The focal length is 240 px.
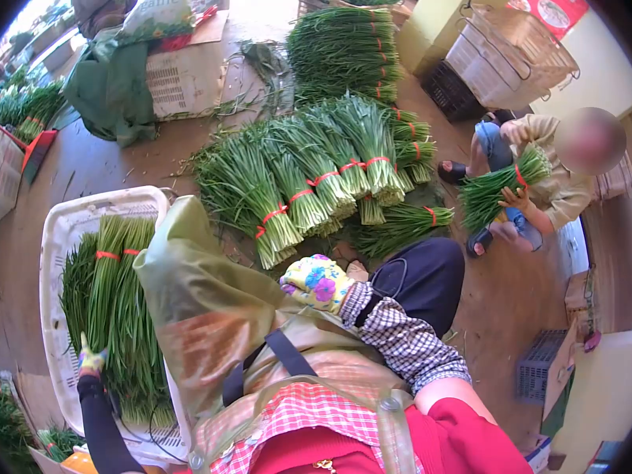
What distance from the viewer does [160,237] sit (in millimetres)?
344

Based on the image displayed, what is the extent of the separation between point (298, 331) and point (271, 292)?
0.286 m

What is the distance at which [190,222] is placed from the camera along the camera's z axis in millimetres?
430

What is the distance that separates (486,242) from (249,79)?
1.548 m

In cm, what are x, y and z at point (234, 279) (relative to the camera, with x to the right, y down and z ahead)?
(-17.2, 8.9, 48.5)

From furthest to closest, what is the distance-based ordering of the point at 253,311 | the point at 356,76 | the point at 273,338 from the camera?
the point at 356,76 > the point at 253,311 > the point at 273,338

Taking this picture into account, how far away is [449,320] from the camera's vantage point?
44.0cm

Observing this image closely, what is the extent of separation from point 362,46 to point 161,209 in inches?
47.76

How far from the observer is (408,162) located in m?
1.019

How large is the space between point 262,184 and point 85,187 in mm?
949

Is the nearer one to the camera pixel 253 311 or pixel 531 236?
pixel 253 311

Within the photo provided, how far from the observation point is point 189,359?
30.5cm

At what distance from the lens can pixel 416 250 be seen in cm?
48.6

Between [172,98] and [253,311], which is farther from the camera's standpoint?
[172,98]

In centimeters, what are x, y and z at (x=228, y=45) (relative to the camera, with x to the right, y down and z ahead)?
(-54.9, -124.6, 112.6)

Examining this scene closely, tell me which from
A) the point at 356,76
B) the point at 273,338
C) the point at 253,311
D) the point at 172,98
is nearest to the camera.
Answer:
the point at 273,338

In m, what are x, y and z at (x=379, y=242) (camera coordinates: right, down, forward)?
(0.243, 0.018, 0.908)

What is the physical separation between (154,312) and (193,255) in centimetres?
11.6

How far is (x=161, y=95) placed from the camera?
2.438 feet

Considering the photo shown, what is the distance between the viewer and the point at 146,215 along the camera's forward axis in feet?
1.849

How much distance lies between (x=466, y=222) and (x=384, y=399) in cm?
93.1

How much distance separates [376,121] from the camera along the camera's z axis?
811 millimetres

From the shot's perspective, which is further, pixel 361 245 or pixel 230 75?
pixel 230 75
